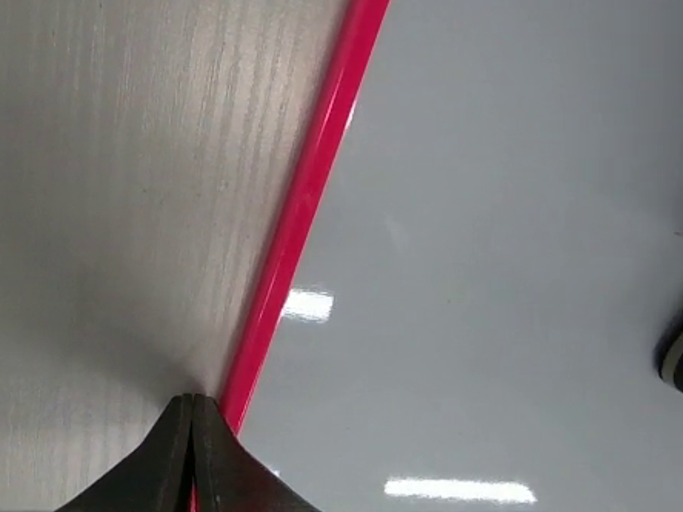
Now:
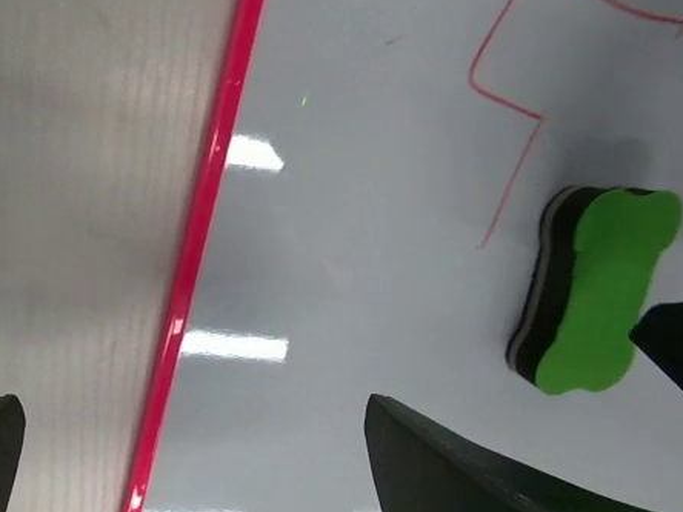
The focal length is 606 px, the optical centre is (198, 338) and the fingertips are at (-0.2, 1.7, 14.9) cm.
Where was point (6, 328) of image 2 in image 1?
[52, 324]
